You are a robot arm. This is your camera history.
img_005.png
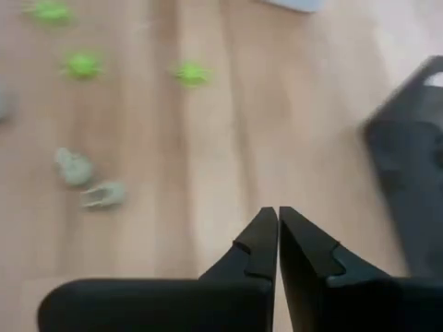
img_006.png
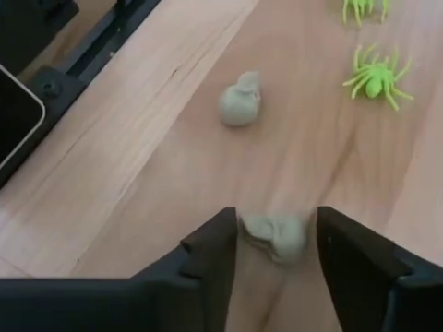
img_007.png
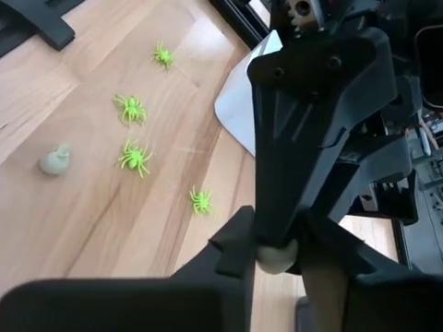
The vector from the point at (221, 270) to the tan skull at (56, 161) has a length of 0.184 m.
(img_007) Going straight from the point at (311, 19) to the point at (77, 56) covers 0.213 m.
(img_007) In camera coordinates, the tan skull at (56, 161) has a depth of 0.208 m.
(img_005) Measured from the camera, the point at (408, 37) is 0.372 m away.
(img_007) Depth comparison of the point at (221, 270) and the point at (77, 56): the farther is the point at (77, 56).
